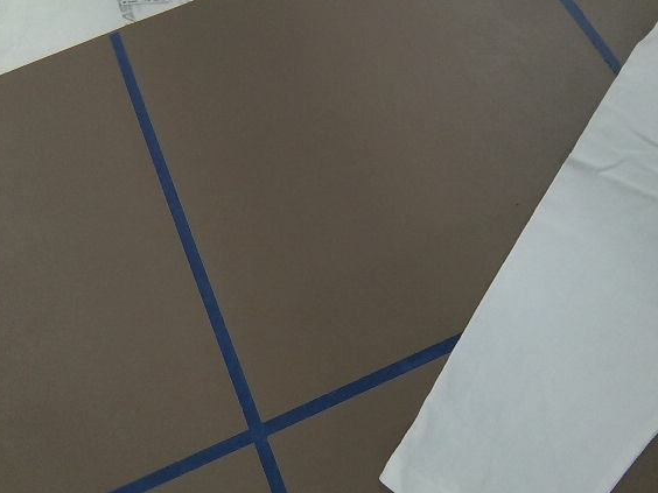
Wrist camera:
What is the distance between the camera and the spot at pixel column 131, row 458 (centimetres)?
39.1 cm.
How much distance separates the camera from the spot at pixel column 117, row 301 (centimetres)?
43.3 cm.
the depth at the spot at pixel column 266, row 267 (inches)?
17.1 in.
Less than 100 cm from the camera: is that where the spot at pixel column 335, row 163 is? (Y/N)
Y.
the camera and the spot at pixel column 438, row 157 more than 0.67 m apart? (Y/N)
N.
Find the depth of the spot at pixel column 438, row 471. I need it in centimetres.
37.2 cm.
